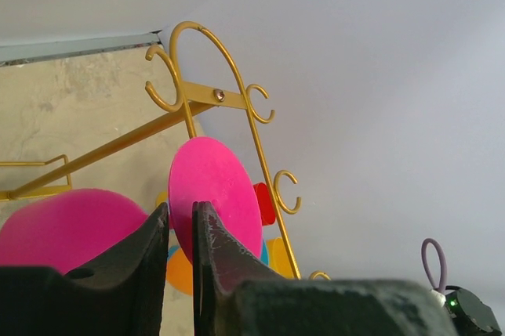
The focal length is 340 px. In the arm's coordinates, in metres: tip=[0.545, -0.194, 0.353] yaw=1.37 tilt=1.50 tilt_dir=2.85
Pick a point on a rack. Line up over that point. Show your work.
Rack: at (201, 97)
Going straight down, the gripper lands at: (82, 247)
Offset right in the image ≈ 0.015 m
Offset up in the image ≈ 0.083 m
Image right, in the arm's axes = (cos(yaw), sin(yaw)) = (cos(1.37), sin(1.37)) = (0.199, 0.980)
Image up, in the arm's axes = (-sin(yaw), cos(yaw)) = (-0.980, 0.199)
Move = offset right × image right + offset up × image up = 0.015 × (0.199, 0.980) + 0.083 × (-0.980, 0.199) = (-0.078, 0.031) m
Target = tip + move = (0.545, -0.194) + (-0.078, 0.031) = (0.467, -0.163) m
Distance to move = √((-0.078)² + 0.031²) = 0.084 m
Lined up before the move (within 0.02 m)? 0.084 ≥ 0.02, so no
